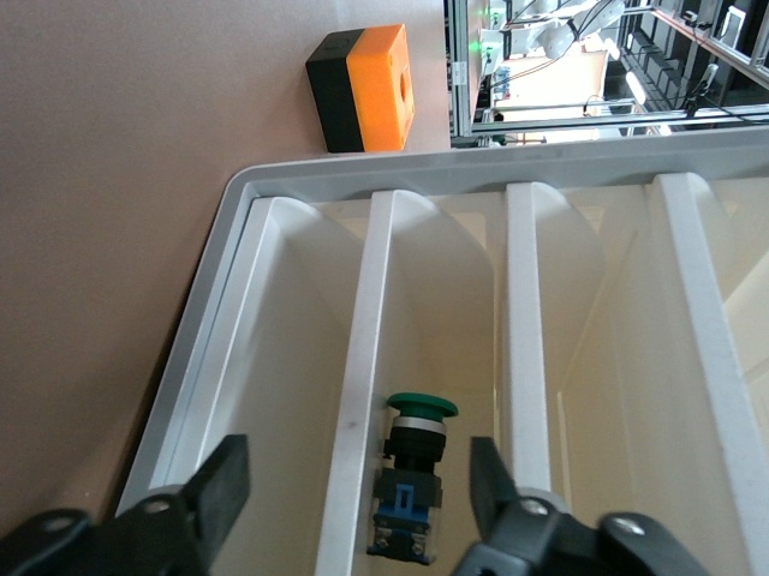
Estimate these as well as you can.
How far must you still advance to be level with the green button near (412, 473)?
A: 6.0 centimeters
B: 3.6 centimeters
A
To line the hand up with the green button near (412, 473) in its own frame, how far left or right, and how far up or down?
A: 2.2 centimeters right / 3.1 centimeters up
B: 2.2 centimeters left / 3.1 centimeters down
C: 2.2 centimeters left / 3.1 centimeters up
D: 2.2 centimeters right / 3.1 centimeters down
D
